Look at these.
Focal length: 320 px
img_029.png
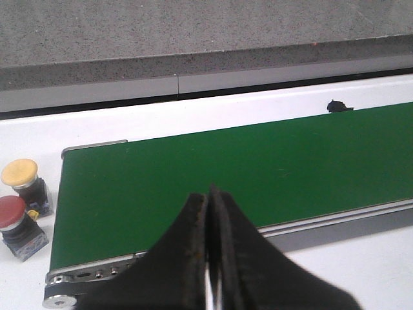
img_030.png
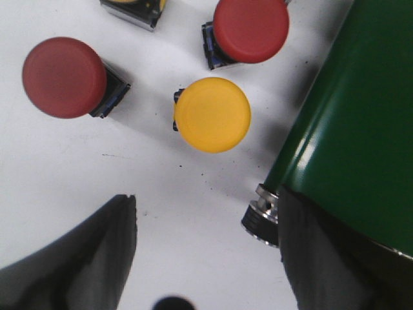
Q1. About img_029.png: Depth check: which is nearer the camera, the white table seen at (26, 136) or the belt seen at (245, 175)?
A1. the belt

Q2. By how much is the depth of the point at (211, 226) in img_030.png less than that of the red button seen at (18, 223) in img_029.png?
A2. 8.4cm

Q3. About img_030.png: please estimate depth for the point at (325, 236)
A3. 8.9cm

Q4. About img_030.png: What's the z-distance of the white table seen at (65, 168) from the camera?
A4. 22.7cm

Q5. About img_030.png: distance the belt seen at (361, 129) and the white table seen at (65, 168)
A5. 19.4cm

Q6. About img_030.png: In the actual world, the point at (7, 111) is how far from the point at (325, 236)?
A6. 22.0cm

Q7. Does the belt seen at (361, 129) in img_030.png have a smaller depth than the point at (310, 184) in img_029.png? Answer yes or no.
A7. yes

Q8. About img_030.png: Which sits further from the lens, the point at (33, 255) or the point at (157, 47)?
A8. the point at (157, 47)

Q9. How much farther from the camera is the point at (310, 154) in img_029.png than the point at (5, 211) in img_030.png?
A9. 16.5cm

